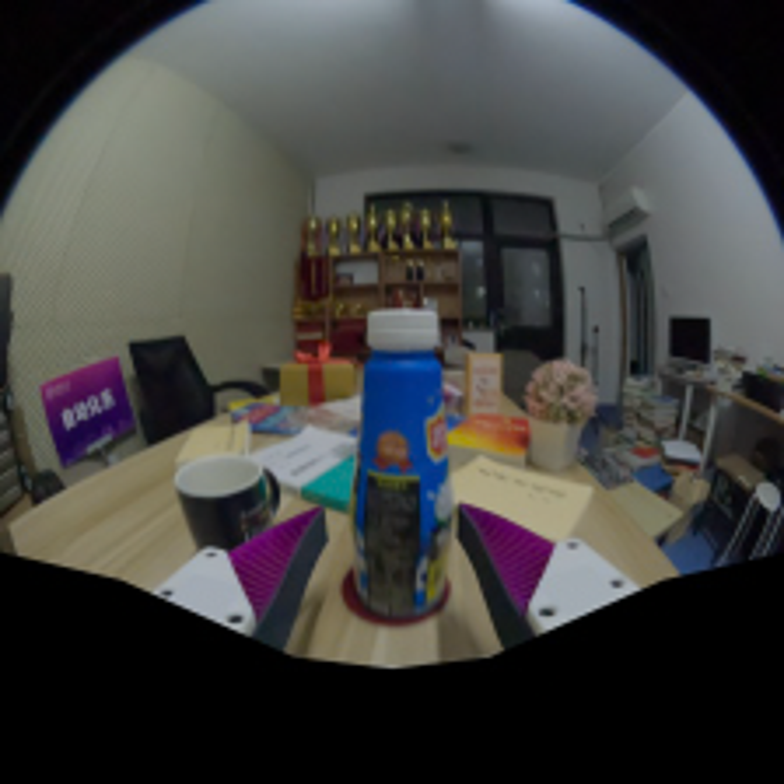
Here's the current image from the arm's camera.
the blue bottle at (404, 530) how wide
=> The estimated width of the blue bottle at (404, 530) is 4.7 cm.
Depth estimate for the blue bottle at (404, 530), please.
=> The photo places the blue bottle at (404, 530) at a depth of 15.5 cm.
